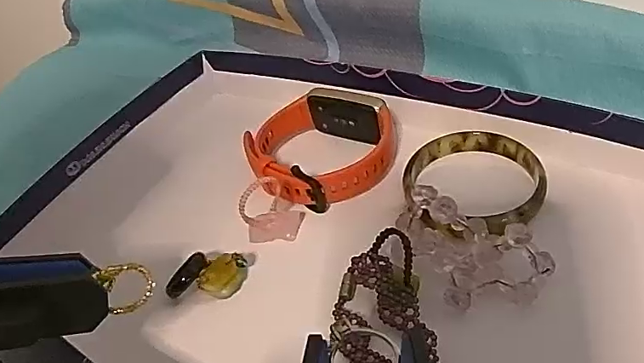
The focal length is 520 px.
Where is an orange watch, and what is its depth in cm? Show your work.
Location: (346, 114)
Endpoints: (273, 181), (388, 109)
Span in the image = sqrt((388 - 273)^2 + (181 - 109)^2) = 136 px
True span ≈ 6.2 cm
Depth = focal length * true span / span in the image = 520 * 6.2 / 136 = 23.7 cm
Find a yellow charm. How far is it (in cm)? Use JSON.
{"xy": [223, 276], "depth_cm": 19.6}
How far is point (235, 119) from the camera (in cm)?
28.8
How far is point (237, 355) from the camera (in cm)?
18.0
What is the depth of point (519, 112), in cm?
22.5
